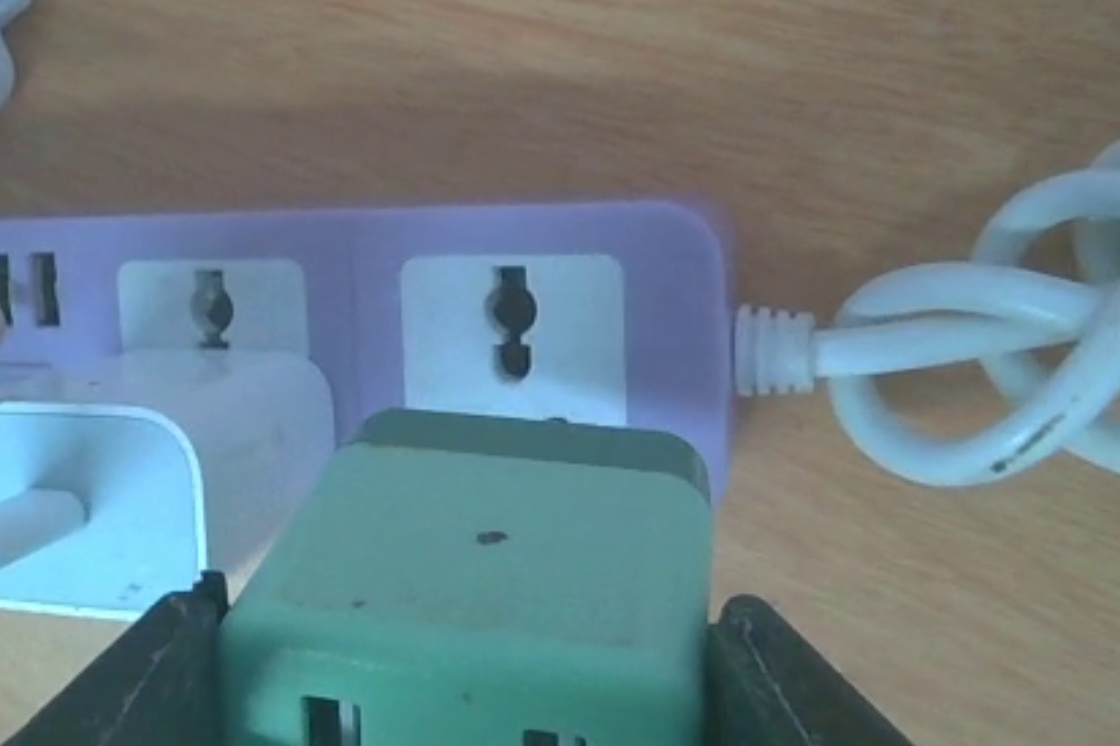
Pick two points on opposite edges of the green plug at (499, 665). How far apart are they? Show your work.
Actual size ≈ 3.7 cm
Edge pixels: (224, 642), (700, 683)
Size in the image = √((700 - 224)² + (683 - 642)²) = 478 px
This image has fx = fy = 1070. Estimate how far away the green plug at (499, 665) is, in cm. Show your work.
Depth = focal length × actual size / size in the image = 1070 × 3.7 / 478 = 8.3 cm
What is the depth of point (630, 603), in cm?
8.5
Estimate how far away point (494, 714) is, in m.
0.080
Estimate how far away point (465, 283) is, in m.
0.158
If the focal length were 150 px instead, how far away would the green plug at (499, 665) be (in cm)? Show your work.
Depth = focal length × actual size / size in the image = 150 × 3.7 / 478 = 1.2 cm
